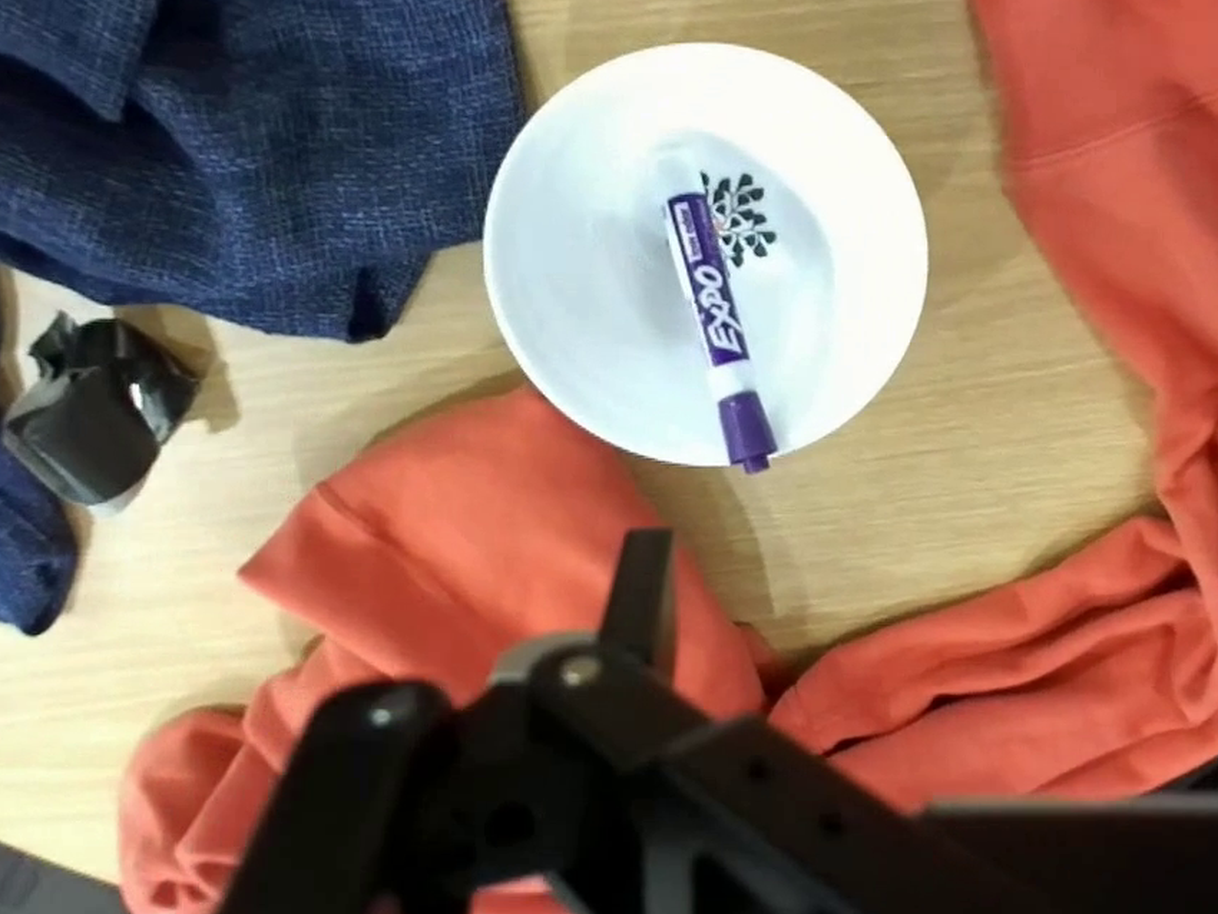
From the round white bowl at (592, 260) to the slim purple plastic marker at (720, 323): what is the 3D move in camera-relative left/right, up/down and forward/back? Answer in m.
Right by 0.050 metres, down by 0.027 metres and back by 0.025 metres
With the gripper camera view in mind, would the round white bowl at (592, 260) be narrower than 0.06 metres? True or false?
False
